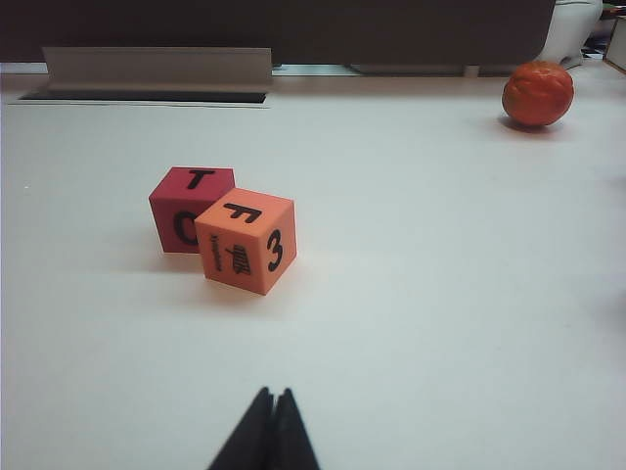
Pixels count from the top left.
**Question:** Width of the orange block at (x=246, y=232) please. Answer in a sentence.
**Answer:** I'd say 7.6 cm.

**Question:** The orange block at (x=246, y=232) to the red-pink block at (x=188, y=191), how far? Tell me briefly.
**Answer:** Around 7.5 cm.

